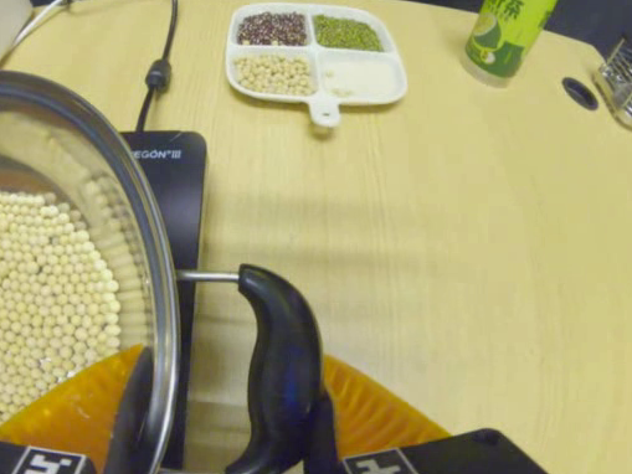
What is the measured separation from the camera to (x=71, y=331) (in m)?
0.157

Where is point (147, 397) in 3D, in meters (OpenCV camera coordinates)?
(-0.048, 0.058, 0.106)

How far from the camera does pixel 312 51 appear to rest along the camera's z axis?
31.8cm

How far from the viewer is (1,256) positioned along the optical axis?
166 millimetres

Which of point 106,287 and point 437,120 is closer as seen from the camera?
point 106,287

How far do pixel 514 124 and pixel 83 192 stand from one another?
36.8cm

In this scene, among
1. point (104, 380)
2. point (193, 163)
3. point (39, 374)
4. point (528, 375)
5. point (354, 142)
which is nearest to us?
point (104, 380)

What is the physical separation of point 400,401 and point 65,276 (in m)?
0.165

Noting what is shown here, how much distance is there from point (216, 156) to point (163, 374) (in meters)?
0.210

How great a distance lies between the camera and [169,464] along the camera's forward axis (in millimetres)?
150

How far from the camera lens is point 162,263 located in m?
0.118

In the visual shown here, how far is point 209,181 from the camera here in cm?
27.2

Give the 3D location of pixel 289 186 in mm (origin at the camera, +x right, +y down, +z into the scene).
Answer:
(-18, -40, 280)

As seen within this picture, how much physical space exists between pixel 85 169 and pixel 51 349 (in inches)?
3.96

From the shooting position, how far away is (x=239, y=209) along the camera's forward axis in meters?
0.267

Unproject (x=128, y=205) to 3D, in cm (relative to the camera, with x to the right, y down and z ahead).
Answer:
(-6.6, -1.2, 12.9)

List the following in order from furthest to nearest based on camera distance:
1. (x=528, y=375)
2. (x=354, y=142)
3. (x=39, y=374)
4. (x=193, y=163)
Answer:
(x=354, y=142), (x=528, y=375), (x=193, y=163), (x=39, y=374)

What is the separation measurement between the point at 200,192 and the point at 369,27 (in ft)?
0.952

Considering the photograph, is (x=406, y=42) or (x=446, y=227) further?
(x=406, y=42)

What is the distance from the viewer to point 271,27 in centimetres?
33.3

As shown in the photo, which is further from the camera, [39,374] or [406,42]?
[406,42]

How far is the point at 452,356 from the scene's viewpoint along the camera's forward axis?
0.243 m
